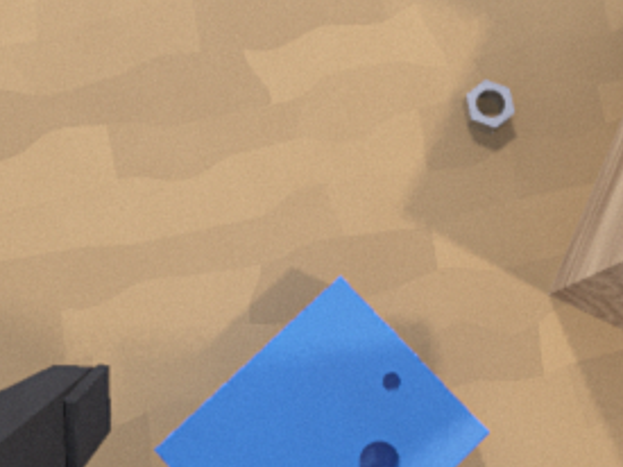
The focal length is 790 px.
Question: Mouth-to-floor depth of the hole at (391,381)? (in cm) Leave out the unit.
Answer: 0.5

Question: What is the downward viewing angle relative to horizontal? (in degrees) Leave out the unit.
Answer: 78

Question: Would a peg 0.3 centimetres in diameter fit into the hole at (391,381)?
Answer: yes

